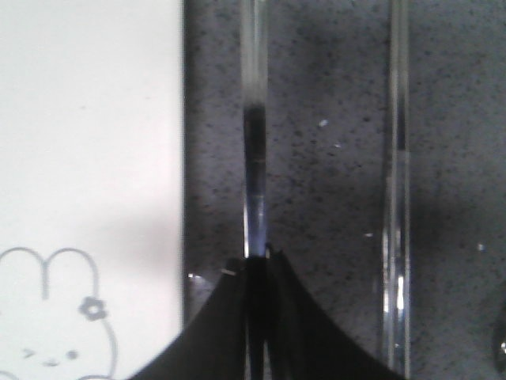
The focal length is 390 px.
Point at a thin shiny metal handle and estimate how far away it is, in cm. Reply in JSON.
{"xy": [396, 338], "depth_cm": 18.3}
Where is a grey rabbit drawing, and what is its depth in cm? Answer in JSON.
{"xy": [57, 334], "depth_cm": 17.6}
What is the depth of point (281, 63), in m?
0.177
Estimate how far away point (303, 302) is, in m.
0.086
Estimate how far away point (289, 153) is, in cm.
17.8
